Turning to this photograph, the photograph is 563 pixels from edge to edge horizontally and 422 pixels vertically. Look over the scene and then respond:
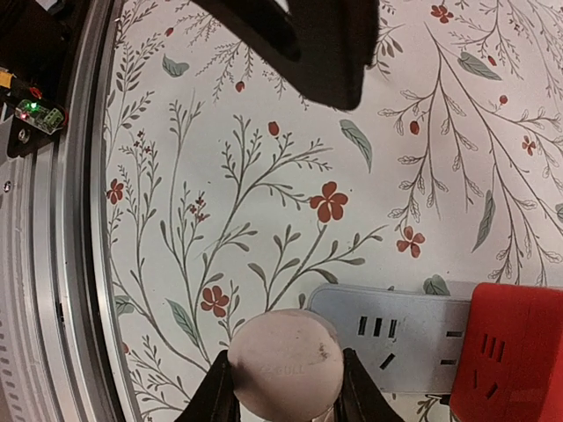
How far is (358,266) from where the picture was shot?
0.141 metres

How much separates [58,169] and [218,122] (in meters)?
0.131

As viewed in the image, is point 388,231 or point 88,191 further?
point 88,191

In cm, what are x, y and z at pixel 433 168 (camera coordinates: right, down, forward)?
(8.0, -2.2, 14.5)

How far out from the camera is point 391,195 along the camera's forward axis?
0.145 m

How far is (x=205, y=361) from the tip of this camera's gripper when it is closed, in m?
0.071

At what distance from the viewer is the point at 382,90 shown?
0.512ft

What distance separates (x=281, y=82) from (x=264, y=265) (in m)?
0.104

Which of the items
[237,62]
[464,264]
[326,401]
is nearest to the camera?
[326,401]

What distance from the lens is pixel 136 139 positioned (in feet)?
0.561

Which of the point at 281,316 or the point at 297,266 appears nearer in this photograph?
the point at 281,316

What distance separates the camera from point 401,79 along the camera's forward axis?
0.511 feet

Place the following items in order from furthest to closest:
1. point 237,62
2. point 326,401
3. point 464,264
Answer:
point 237,62
point 464,264
point 326,401

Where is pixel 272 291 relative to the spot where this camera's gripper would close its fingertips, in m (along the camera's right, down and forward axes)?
(-0.006, -0.012, 0.052)

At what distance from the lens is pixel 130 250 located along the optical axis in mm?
159

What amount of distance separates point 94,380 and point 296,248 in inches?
6.51

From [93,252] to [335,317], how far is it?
0.150m

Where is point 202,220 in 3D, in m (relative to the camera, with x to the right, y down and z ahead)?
(-0.043, 0.006, 0.156)

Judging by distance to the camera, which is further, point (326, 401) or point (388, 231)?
point (388, 231)

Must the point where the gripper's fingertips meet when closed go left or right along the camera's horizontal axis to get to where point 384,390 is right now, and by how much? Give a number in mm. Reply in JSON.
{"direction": "right", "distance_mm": 50}

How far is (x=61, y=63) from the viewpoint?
7.39 inches

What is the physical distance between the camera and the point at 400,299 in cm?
13.3

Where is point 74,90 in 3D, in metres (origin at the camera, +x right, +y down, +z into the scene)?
(-0.170, -0.097, 0.190)

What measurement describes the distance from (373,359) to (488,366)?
0.183 feet

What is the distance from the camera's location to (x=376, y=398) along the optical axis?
6.1 cm

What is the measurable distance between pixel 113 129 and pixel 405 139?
0.598 feet

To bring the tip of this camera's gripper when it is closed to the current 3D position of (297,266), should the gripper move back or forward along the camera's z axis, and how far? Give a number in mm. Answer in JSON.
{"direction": "forward", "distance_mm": 52}
